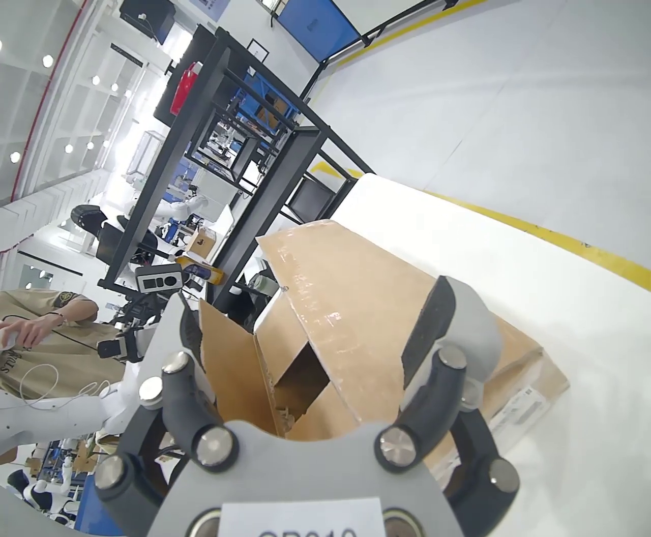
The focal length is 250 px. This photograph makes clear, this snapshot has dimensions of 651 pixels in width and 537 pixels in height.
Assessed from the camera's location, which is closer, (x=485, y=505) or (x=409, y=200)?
(x=485, y=505)

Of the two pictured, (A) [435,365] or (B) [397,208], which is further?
(B) [397,208]

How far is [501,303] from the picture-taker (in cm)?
29.5

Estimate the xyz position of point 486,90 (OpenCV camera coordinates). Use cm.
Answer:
(93.2, -99.9, 125.6)

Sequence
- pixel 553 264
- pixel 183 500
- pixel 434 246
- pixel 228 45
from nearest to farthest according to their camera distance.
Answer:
pixel 183 500, pixel 553 264, pixel 434 246, pixel 228 45

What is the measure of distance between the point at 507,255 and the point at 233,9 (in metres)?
4.328

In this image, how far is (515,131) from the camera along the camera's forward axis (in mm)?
1051

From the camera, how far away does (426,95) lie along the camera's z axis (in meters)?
1.653

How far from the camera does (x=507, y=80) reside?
1174 millimetres

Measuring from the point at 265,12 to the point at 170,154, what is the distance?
387.1 centimetres

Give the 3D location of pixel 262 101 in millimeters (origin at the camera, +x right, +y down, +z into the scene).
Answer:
(-204, -612, 861)

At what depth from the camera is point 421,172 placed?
1.419 metres

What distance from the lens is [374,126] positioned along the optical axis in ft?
6.645

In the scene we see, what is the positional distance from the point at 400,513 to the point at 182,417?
0.184 feet

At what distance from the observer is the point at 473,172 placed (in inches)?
45.30

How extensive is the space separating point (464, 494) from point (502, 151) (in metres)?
1.425

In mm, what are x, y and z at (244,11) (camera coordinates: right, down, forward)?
(-933, -3323, 2857)

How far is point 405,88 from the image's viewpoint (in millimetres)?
1890

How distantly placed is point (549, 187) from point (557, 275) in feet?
3.004

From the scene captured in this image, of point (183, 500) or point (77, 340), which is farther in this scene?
point (77, 340)

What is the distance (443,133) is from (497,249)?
142.5 centimetres

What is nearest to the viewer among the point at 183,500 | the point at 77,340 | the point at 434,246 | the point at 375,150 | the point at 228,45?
the point at 183,500

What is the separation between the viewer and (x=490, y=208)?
1.023m
